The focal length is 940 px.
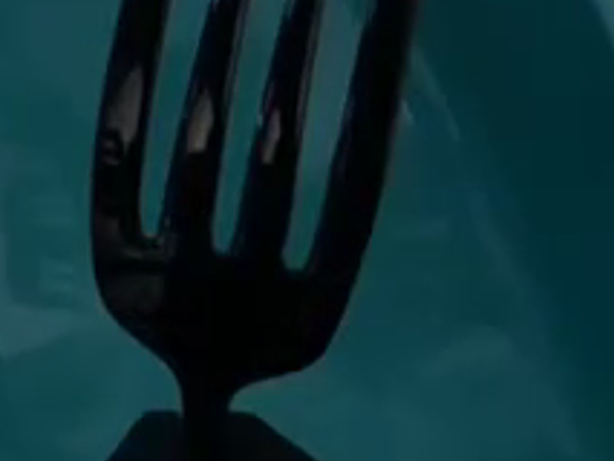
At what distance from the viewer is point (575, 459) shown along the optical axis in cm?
19.1

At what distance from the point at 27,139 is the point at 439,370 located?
0.091 metres

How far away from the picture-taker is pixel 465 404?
0.619 feet

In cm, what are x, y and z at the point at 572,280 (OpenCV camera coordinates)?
(4.5, 0.9, 17.6)

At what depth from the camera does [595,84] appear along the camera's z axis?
0.139 metres

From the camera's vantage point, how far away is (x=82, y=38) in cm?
17.0

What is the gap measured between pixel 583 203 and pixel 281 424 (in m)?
0.069

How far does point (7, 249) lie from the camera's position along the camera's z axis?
174mm

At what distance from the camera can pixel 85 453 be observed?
0.183m

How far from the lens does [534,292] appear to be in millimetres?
184

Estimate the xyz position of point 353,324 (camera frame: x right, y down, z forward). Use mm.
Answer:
(8, 18, 183)

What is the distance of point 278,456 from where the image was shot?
0.297 ft

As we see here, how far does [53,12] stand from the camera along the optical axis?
16.9 cm

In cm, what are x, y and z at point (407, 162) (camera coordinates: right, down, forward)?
(1.7, -1.2, 17.9)

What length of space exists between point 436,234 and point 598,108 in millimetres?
48
